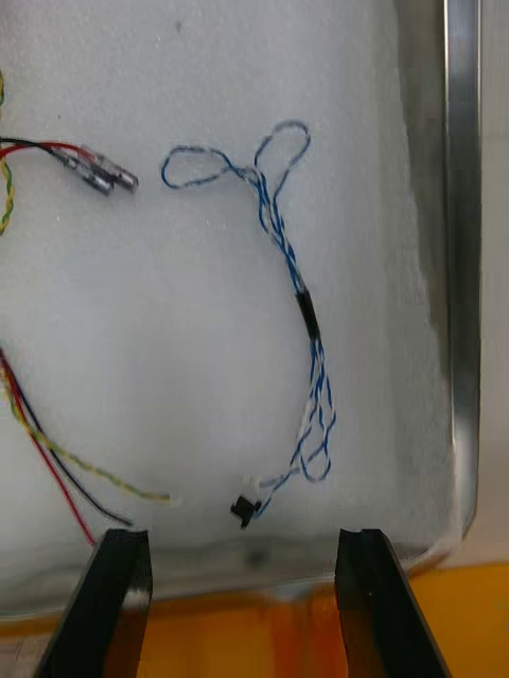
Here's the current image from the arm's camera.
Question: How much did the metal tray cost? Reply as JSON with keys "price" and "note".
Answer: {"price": null, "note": "can't tell the price from the photo"}

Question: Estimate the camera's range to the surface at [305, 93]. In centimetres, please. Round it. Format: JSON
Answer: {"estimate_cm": 15}

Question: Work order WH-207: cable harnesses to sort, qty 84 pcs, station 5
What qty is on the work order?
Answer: 84 pcs

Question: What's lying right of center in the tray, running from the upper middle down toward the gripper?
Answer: a bundled blue and white twisted cable

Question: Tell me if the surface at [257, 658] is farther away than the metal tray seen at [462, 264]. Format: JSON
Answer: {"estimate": true}

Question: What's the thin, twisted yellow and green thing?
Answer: It's a twisted pair of wires.

